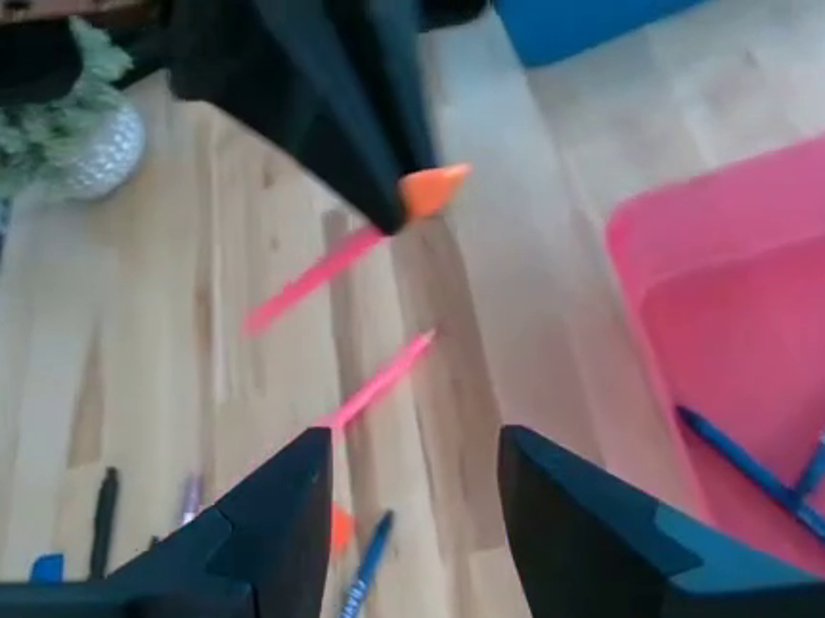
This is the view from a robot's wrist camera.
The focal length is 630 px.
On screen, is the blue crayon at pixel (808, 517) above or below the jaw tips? Below.
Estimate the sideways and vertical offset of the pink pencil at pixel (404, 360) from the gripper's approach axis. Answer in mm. 14 millimetres to the right, then 80 millimetres down.
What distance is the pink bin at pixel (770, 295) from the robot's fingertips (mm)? ~271 millimetres.
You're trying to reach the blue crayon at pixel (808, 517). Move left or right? Right.
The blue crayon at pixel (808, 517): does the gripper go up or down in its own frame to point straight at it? Down.
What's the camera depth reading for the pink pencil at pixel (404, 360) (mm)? ~363 millimetres.
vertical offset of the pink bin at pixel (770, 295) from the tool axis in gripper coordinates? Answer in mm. 27 millimetres down.
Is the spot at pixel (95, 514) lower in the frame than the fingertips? Yes.
